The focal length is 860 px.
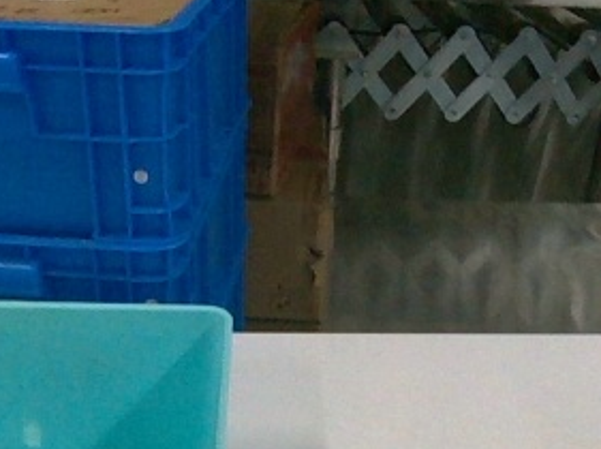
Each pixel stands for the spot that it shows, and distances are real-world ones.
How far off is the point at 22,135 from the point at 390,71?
3.316 feet

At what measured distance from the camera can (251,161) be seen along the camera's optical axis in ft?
3.48

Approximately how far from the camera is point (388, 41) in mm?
1498

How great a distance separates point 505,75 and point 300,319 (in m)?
0.65

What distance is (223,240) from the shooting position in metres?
0.85

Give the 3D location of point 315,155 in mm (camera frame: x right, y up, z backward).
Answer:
(19, 91, -1193)

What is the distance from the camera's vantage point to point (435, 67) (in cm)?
152.5

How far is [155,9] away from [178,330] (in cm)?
33.9

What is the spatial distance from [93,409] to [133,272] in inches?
7.88

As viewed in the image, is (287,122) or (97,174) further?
(287,122)

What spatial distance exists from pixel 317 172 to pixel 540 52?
1.903 ft

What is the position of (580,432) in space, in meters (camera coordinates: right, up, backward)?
(0.180, -0.135, -0.547)

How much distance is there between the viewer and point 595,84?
1.57m

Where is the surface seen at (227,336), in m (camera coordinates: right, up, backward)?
(-0.037, -0.057, -0.429)

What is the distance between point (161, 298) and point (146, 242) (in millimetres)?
48

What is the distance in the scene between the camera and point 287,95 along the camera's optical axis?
1102 mm

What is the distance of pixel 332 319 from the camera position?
1.21 meters

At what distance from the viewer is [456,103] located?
5.062ft

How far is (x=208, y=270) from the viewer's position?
775mm
